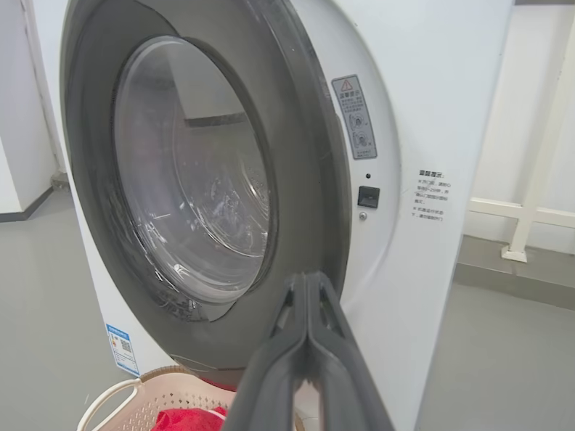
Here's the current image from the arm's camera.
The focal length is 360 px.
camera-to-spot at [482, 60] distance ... 27.5cm
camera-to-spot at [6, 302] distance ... 95.3cm
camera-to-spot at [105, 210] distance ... 52.4cm
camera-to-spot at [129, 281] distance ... 53.7cm
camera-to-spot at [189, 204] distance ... 53.8cm
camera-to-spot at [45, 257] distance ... 119.1cm
